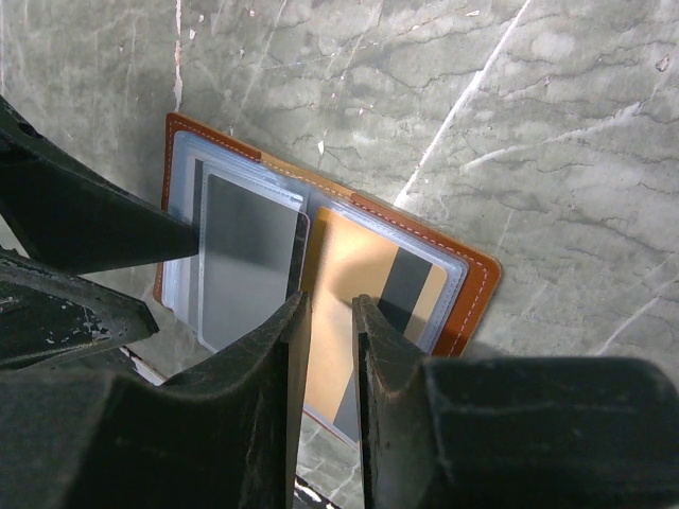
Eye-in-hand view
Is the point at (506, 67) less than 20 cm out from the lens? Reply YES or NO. YES
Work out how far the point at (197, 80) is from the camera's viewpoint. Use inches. About 7 in
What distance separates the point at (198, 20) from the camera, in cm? About 17 cm
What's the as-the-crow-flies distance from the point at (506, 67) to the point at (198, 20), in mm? About 130 mm
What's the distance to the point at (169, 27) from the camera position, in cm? About 18 cm
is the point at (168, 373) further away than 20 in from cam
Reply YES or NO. NO
